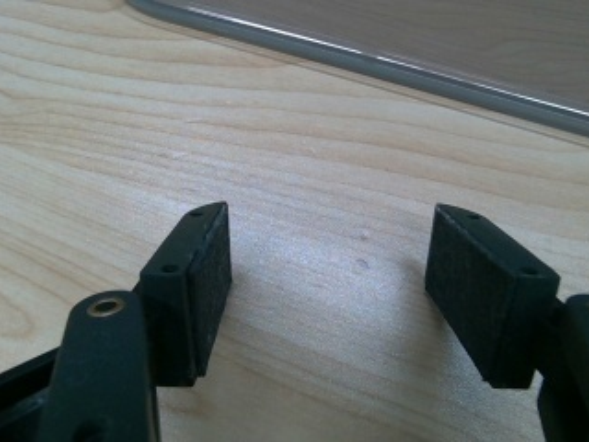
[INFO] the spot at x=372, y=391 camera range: 9.4 cm
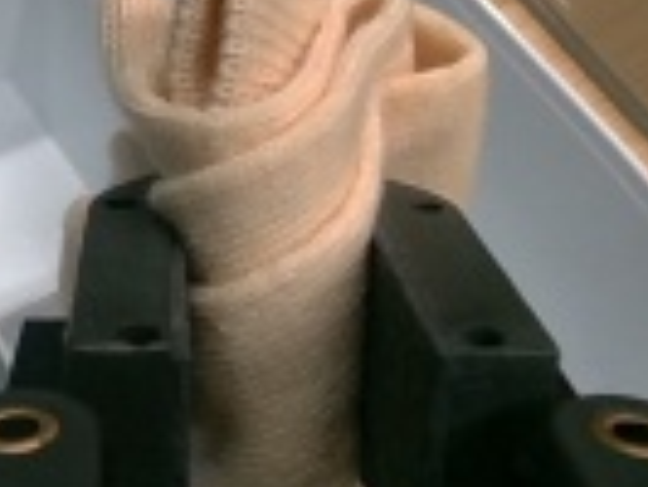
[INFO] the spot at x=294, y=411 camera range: 9.2 cm
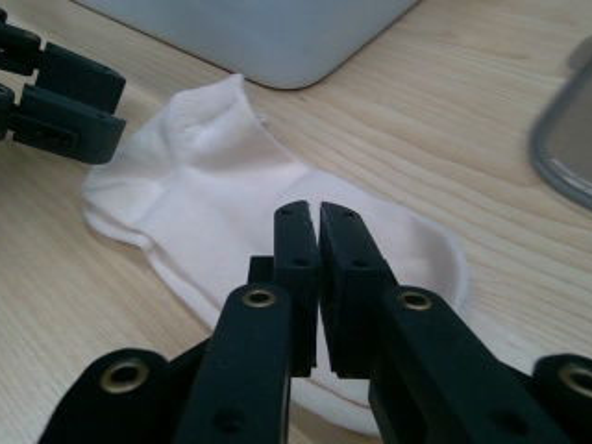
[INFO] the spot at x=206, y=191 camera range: 19.0 cm
